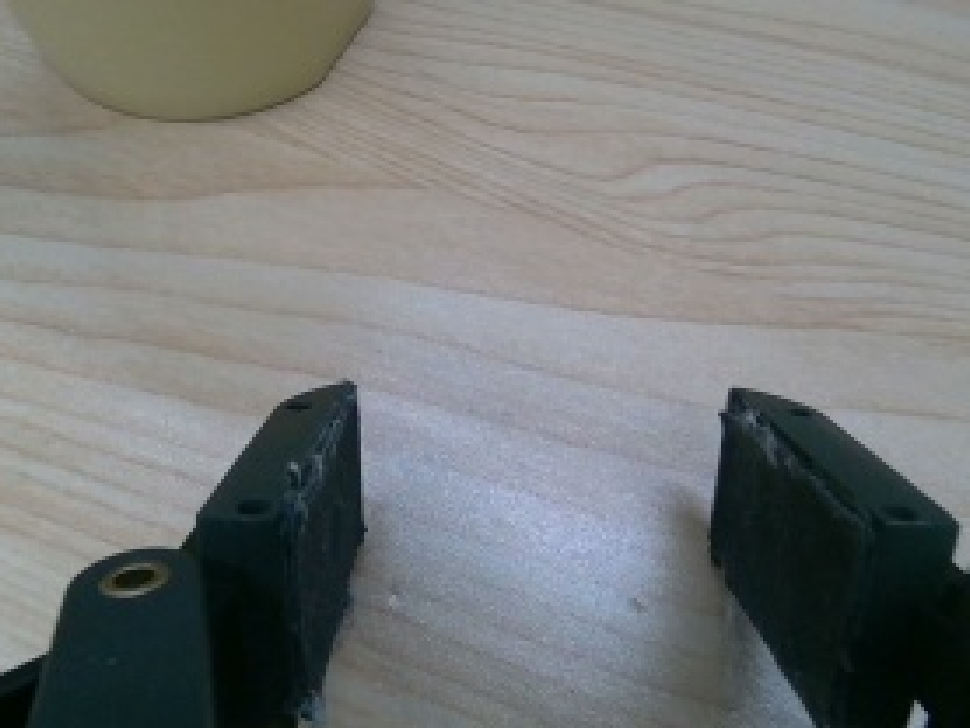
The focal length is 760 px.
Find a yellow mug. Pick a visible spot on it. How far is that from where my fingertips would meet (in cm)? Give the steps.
Where the fingertips would meet: at (538, 464), depth ≈ 11.2 cm
Yellow mug: at (166, 61), depth ≈ 13.7 cm
Forward = object depth − fingertip depth = 13.7 − 11.2 = 2.5 cm
Right of the fingertips ≈ -6.5 cm
Down from the fingertips ≈ -7.1 cm
Straight-line distance = √(forward² + right² + down²) = √(2.5² + (-6.5)² + (-7.1)²) = 9.9 cm
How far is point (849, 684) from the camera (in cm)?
7.1
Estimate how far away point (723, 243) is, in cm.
13.7
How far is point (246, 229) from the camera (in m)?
0.137
